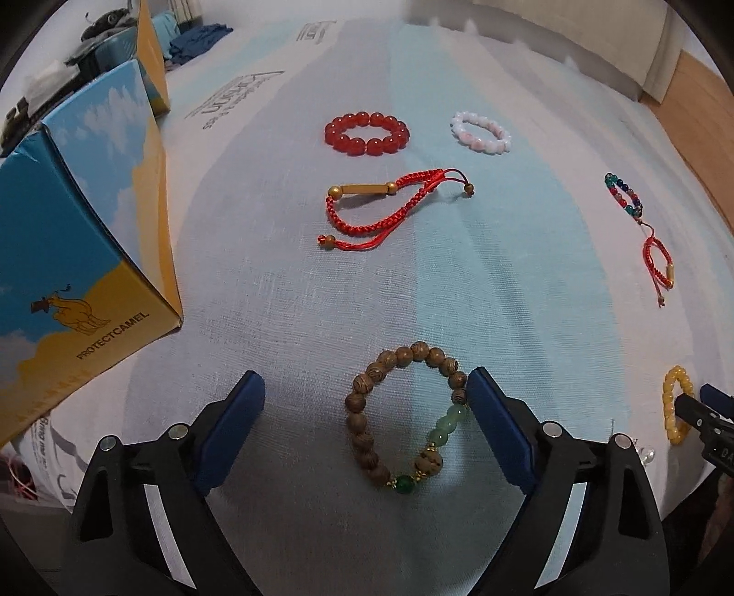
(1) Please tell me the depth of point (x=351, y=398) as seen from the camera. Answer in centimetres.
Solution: Roughly 11.0 centimetres.
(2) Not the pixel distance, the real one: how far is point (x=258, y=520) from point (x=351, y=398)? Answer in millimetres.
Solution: Roughly 70 millimetres.
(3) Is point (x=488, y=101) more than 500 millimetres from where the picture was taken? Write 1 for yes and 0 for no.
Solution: 0
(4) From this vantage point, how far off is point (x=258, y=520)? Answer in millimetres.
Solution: Roughly 85 millimetres.
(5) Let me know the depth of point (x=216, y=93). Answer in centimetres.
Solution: Roughly 31.1 centimetres.
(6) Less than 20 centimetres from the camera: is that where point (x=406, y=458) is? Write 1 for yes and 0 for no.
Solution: 1
